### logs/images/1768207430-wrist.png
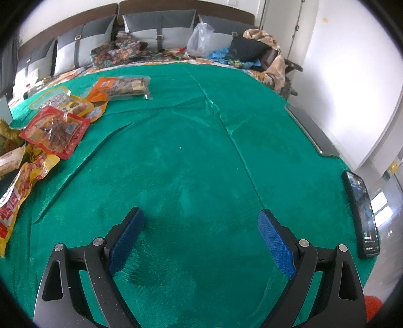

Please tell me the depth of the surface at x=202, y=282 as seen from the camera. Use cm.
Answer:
about 9.1cm
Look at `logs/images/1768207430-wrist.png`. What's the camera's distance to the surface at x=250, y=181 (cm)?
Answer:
about 16.1cm
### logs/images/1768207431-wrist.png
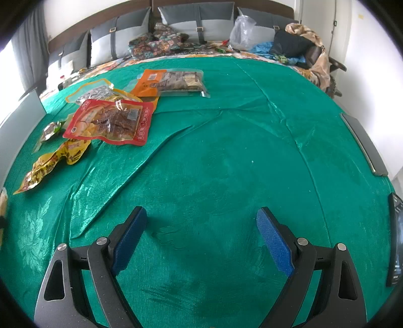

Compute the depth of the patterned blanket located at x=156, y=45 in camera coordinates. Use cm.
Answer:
about 73.3cm
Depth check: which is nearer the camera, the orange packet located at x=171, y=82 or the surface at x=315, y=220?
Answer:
the surface at x=315, y=220
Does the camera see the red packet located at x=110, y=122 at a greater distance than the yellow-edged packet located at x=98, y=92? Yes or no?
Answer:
no
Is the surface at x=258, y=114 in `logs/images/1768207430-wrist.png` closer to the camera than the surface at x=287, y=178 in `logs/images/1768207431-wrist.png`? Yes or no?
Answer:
no
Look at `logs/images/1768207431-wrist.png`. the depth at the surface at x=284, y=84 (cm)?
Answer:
about 29.2cm
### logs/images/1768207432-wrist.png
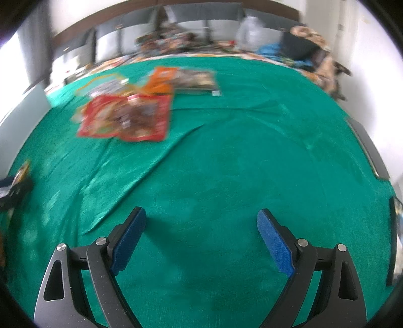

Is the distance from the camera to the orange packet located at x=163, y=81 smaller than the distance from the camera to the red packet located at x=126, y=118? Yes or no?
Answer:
no
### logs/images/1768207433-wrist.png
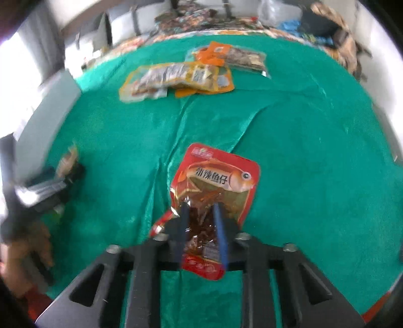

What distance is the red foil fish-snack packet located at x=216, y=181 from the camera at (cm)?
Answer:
about 11.9cm
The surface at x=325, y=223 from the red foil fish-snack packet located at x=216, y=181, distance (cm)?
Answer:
about 11.4cm
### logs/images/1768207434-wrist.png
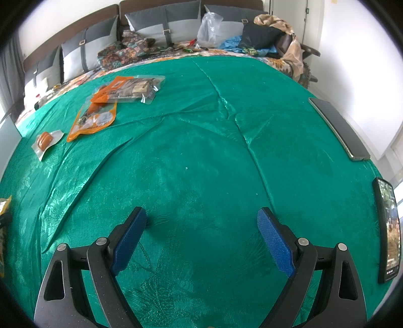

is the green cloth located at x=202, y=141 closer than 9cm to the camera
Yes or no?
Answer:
no
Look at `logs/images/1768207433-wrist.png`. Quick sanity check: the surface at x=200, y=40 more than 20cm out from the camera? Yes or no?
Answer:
yes
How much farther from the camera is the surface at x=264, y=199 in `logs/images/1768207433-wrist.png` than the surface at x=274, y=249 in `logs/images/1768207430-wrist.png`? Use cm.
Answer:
4.7cm
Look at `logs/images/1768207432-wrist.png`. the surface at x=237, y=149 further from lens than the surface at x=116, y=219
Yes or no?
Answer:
yes
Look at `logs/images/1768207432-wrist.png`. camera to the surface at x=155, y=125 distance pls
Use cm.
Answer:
about 18.4cm
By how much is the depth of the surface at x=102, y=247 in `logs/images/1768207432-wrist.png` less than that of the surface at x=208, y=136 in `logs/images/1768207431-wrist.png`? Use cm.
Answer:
11.4cm
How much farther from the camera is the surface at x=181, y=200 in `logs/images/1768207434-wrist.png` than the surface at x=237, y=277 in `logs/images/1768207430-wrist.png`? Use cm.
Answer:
3.3cm
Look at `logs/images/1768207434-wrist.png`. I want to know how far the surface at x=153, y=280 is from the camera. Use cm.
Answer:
about 8.8cm
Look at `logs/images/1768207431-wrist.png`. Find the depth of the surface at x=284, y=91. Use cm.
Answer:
about 26.7cm
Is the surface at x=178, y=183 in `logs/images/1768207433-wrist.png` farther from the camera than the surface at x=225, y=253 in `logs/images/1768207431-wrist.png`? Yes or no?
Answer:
yes
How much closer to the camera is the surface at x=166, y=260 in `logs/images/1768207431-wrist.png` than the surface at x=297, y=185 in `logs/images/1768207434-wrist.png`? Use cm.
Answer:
3.5cm
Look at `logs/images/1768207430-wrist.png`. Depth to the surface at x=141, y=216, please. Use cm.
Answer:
about 11.2cm
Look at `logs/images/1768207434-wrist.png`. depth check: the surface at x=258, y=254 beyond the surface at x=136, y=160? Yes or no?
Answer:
no
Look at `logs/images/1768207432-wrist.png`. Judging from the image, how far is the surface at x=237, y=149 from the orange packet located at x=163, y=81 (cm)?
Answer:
about 18.3cm
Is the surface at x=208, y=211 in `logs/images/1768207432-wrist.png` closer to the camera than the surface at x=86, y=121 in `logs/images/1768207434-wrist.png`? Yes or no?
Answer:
yes
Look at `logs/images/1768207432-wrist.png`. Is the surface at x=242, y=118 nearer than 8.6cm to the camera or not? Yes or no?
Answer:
no
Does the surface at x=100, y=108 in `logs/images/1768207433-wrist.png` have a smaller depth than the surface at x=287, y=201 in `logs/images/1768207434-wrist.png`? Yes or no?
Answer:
no
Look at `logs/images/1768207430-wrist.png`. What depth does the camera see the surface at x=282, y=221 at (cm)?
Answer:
about 13.3cm
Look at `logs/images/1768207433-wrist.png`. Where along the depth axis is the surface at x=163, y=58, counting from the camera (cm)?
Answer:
about 29.6cm
